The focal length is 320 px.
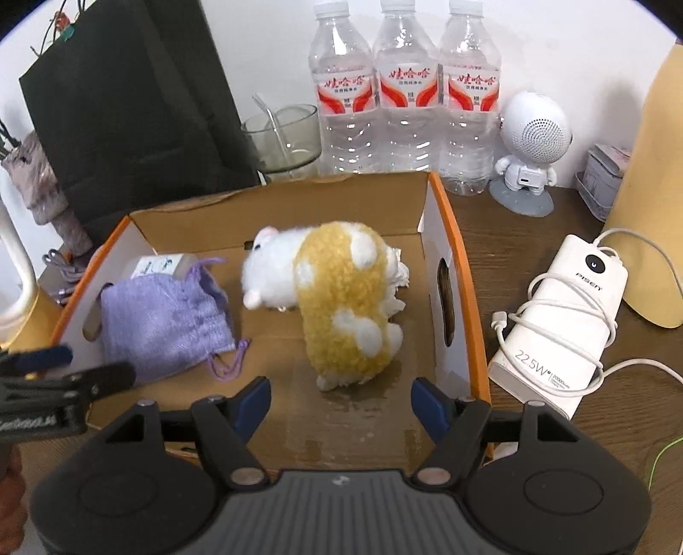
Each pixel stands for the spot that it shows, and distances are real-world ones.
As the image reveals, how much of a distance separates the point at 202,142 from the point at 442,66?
243 mm

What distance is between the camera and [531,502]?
43 mm

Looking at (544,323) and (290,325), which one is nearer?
(544,323)

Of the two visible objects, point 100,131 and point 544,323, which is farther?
point 100,131

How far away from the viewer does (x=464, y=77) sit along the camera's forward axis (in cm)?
21.8

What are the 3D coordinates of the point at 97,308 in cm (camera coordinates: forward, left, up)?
(24.6, 24.2, -0.1)

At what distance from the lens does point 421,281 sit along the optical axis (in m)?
0.257

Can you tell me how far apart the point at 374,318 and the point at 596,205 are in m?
0.327

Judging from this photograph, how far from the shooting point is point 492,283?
0.250m

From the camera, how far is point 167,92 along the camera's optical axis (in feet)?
0.661

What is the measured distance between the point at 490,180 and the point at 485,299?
0.179 metres

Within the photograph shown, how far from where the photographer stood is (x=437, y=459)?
63 millimetres

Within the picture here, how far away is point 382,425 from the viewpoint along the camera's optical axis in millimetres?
193

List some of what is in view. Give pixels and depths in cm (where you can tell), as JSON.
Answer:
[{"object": "small white packet", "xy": [158, 267], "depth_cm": 25.8}, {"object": "black bag", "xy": [128, 98], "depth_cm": 20.0}, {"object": "glass cup", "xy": [286, 137]}, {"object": "white robot speaker", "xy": [532, 145], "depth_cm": 24.3}, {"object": "open cardboard box", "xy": [453, 239], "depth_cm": 19.1}, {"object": "purple drawstring pouch", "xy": [162, 320], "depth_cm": 22.5}]

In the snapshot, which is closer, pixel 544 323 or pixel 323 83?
pixel 544 323

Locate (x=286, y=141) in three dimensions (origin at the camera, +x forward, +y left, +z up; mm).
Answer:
(283, 57, 166)

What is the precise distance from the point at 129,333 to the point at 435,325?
24.9 cm

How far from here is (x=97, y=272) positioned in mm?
246
